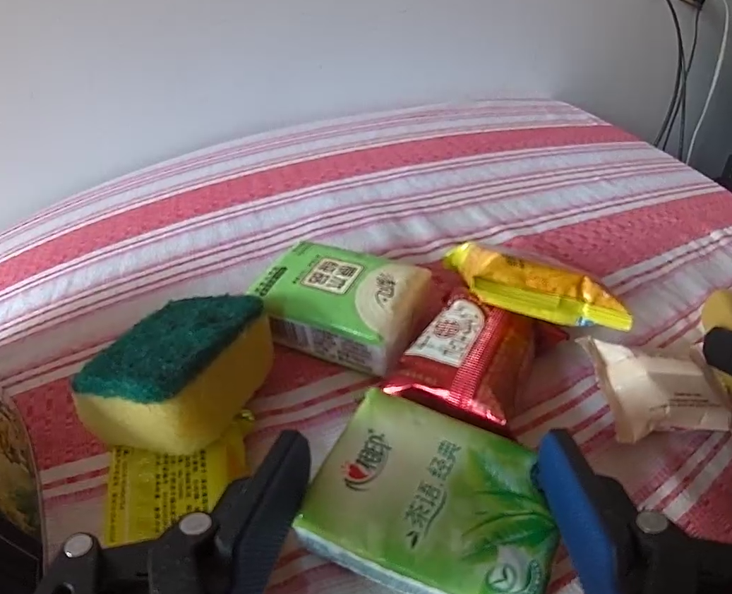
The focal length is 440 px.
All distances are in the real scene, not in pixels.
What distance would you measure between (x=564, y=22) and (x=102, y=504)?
645 millimetres

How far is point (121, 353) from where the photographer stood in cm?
12.6

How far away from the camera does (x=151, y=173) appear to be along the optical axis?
1.142 ft

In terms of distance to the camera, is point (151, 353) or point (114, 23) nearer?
point (151, 353)

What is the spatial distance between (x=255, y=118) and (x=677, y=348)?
1.307ft

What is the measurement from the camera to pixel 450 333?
15.2cm

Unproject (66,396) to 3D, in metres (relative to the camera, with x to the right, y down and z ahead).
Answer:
(-0.145, 0.043, 0.165)

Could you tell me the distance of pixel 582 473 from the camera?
0.081m

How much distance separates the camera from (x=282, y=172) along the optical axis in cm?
32.1

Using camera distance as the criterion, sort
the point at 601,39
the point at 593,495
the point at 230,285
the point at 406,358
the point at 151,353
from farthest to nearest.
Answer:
the point at 601,39, the point at 230,285, the point at 406,358, the point at 151,353, the point at 593,495

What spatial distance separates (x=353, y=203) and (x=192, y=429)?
190 millimetres

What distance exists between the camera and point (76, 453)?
0.142 meters

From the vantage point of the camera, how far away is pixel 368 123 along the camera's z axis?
1.324 ft

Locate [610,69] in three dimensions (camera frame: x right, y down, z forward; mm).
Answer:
(357, -359, 514)

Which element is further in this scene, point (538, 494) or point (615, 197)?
point (615, 197)

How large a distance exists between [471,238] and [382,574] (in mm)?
189

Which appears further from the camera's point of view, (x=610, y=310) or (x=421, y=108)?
(x=421, y=108)

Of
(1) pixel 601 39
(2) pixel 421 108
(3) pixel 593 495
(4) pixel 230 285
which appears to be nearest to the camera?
(3) pixel 593 495

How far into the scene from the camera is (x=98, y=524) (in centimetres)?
12.0

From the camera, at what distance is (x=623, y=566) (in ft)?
0.176

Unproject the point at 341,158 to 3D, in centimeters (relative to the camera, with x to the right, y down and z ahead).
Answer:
(-2.2, -11.2, 33.7)

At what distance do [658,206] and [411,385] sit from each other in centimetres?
27.4

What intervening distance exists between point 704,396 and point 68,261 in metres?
0.371
